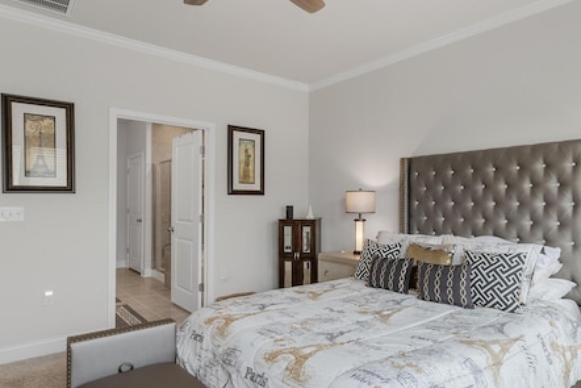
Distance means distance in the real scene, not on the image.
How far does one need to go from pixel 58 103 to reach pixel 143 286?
351 cm

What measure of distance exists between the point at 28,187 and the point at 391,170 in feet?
10.5

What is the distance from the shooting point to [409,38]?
3.64 meters

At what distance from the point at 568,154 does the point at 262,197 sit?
321cm

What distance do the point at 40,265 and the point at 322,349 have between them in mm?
2919

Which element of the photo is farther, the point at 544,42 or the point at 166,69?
the point at 166,69

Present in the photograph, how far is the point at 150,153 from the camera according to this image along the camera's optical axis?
24.1 ft

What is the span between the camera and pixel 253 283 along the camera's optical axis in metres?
4.80

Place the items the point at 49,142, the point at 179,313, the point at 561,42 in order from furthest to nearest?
the point at 179,313 → the point at 49,142 → the point at 561,42

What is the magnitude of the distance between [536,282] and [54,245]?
3783 millimetres

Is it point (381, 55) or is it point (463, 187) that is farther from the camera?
point (381, 55)

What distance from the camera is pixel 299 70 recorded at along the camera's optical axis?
4657 mm

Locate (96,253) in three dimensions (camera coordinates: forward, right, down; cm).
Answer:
(386, -172, 54)

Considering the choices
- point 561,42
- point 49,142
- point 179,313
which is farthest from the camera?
point 179,313

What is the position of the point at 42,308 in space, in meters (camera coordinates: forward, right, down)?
(3.61, -2.04, 0.96)

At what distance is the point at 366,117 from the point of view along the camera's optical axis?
14.4 feet

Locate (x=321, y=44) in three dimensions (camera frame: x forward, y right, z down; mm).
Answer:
(3861, 310, -1415)

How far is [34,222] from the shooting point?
11.8ft

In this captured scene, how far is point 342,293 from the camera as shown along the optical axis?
2753 millimetres

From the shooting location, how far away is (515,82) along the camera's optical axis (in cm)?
304

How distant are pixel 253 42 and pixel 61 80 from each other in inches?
65.6

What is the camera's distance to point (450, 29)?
11.2ft
